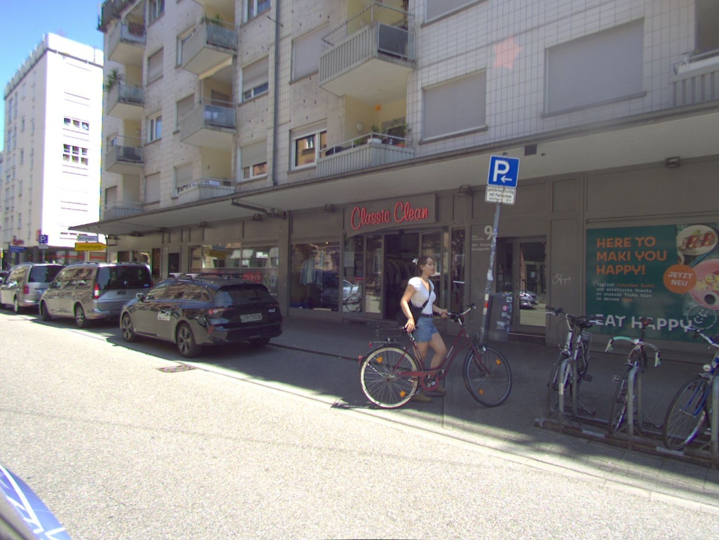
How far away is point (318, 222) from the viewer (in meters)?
13.7

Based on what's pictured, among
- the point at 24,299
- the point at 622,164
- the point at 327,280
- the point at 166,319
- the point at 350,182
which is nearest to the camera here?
the point at 622,164

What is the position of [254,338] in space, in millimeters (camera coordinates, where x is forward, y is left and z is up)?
(8252, 1905, -1217)

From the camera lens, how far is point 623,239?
7996 mm

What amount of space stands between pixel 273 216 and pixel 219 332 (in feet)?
22.5

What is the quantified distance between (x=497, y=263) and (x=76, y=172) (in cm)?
3742

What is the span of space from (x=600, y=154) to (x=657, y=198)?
4.19 ft

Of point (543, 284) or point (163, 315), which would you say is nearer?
point (163, 315)

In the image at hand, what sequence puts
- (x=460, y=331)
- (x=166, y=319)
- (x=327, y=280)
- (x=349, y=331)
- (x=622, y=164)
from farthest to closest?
(x=327, y=280) → (x=349, y=331) → (x=166, y=319) → (x=622, y=164) → (x=460, y=331)

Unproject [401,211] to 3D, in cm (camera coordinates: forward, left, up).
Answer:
(1141, -108, 145)

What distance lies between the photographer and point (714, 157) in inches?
280

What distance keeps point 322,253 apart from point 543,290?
652 cm

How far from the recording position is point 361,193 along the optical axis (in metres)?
11.4

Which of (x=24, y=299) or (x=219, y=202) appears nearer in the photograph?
(x=219, y=202)

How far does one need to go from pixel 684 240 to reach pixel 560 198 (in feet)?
7.41

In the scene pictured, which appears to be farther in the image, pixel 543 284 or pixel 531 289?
pixel 543 284

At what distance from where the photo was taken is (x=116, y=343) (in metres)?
10.5

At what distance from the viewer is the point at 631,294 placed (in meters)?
7.96

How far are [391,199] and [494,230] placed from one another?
304cm

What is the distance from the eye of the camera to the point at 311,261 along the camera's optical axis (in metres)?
14.1

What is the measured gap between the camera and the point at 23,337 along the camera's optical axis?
11.1 metres

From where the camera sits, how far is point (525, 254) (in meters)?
9.77

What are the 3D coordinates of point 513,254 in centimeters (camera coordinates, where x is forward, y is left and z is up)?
(986, -344, 34)
